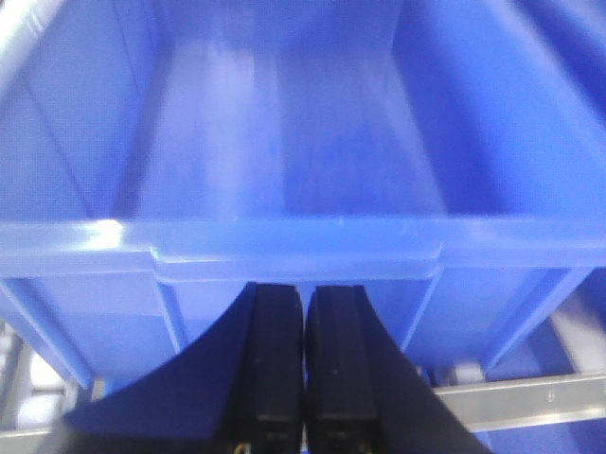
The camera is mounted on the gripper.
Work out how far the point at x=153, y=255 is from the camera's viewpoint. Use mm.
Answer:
around 197 millimetres
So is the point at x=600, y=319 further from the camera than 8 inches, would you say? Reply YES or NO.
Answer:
YES
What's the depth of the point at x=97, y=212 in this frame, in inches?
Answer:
around 15.6 inches
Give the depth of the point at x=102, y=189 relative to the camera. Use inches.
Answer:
around 16.2 inches
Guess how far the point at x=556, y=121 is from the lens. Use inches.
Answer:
around 11.2 inches
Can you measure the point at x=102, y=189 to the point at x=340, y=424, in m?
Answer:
around 0.381 metres
